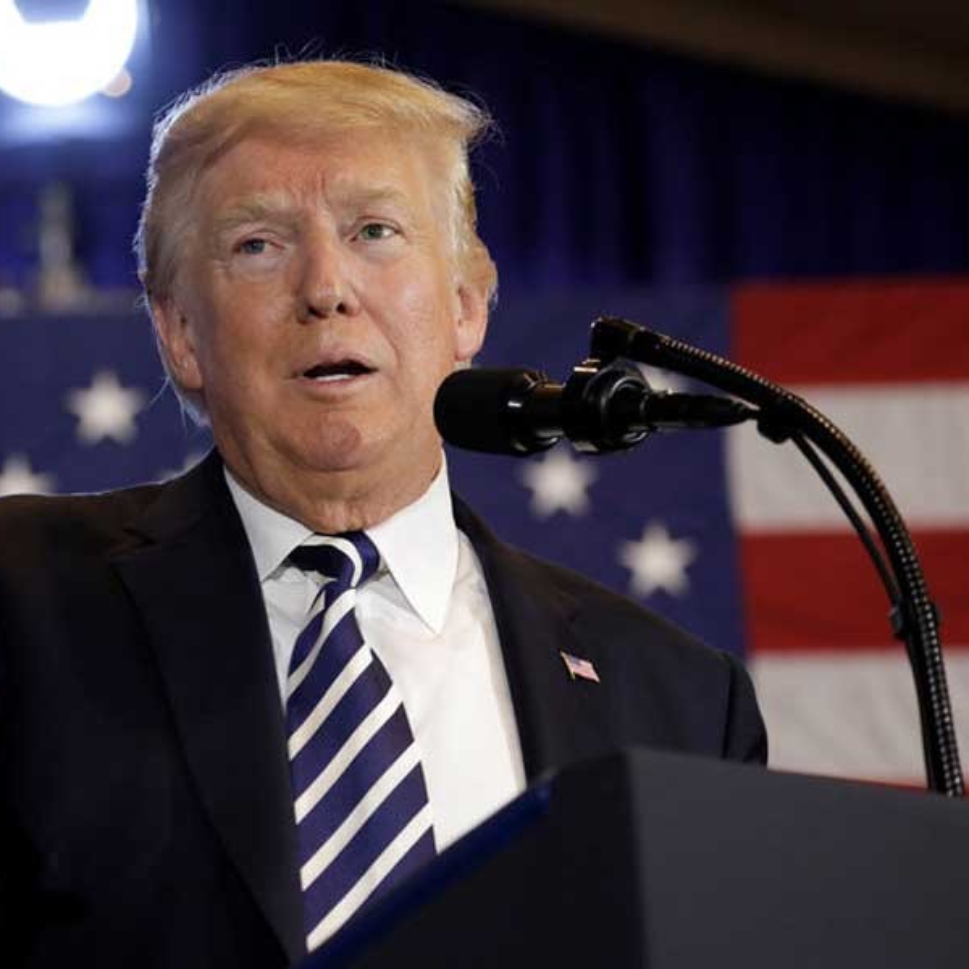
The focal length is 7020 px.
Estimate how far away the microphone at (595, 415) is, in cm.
313.5
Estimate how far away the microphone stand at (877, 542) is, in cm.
312.7
